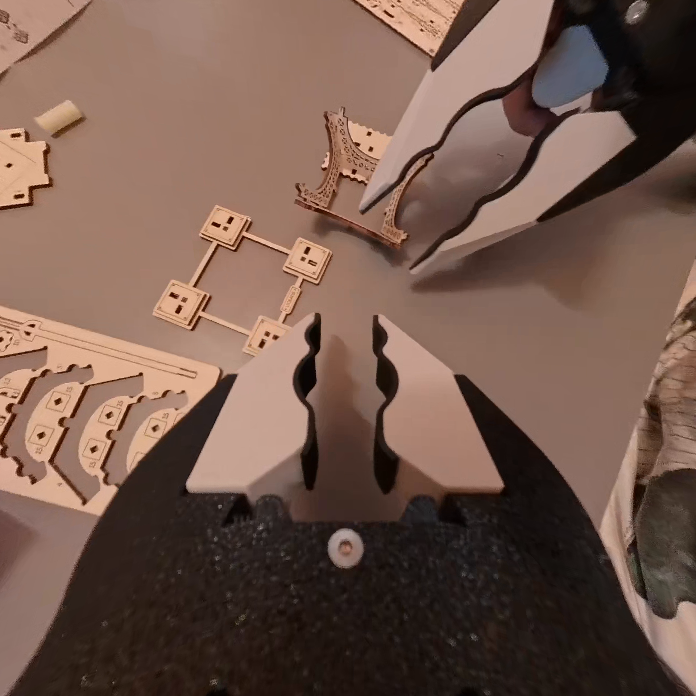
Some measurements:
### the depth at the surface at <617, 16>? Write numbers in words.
Ninety-nine millimetres.

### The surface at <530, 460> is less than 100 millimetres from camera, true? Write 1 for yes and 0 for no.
1

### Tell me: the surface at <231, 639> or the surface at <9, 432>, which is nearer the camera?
The surface at <231, 639>.

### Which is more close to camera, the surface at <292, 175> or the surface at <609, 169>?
The surface at <609, 169>.

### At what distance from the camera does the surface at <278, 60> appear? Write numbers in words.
Two hundred twenty-eight millimetres.

